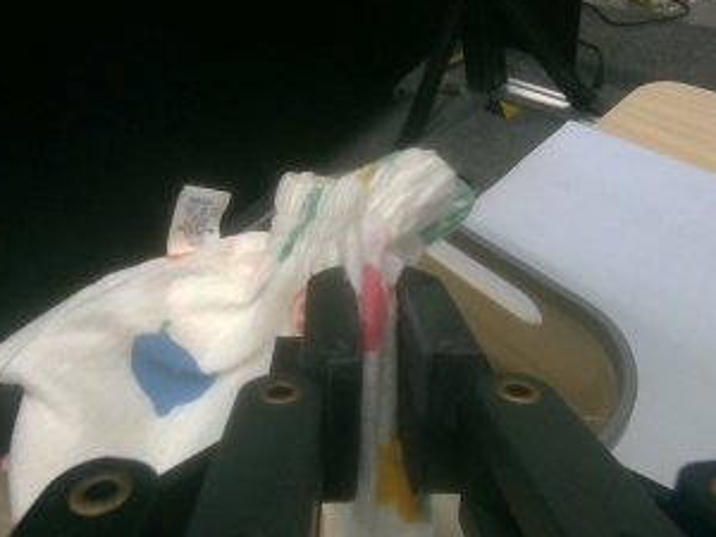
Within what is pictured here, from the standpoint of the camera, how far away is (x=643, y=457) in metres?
0.248

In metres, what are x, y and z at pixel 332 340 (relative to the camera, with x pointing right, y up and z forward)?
(-0.004, -0.011, 0.080)

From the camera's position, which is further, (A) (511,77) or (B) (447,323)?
(A) (511,77)

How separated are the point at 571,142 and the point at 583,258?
10.6 centimetres

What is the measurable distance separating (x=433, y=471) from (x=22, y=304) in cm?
108.3

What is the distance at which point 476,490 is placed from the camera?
7.1 centimetres

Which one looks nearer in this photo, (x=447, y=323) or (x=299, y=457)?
(x=299, y=457)

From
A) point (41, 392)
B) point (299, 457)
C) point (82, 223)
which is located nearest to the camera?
point (299, 457)

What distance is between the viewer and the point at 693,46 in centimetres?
140.6

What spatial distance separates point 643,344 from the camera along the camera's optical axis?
280 millimetres

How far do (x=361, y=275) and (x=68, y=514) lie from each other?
0.196 feet

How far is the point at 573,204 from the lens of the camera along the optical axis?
0.347 m

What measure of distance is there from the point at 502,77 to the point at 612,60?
0.969 ft

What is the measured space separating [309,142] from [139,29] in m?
0.517

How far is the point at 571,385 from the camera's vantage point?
9.33 inches

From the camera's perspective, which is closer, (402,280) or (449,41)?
(402,280)

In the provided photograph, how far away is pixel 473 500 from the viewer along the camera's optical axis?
72mm

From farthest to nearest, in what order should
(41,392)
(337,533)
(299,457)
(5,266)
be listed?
1. (5,266)
2. (41,392)
3. (337,533)
4. (299,457)

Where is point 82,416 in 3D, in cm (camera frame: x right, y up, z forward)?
(-7.5, -4.0, 13.6)

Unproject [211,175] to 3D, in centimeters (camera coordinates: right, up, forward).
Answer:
(-32.8, 20.7, 114.0)

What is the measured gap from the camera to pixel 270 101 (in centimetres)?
116.5

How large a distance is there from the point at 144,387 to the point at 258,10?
1.052m

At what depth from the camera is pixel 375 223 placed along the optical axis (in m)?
0.098
